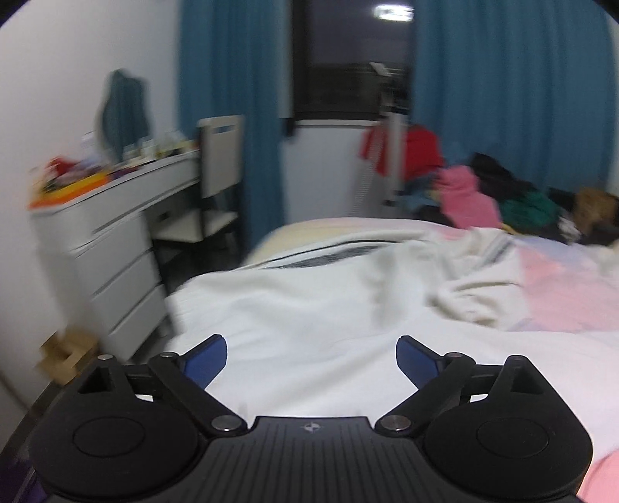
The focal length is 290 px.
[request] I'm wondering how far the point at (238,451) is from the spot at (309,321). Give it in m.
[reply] Roughly 0.335 meters.
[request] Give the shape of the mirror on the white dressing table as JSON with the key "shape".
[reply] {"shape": "rounded, like an oval"}
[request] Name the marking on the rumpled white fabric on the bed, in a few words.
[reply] Dark stripes
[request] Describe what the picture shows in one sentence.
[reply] A black two-fingered gripper with blue pads faces a bed covered with rumpled white fabric and piled with clothes, in a bedroom with blue curtains, a white dressing table and a chair.
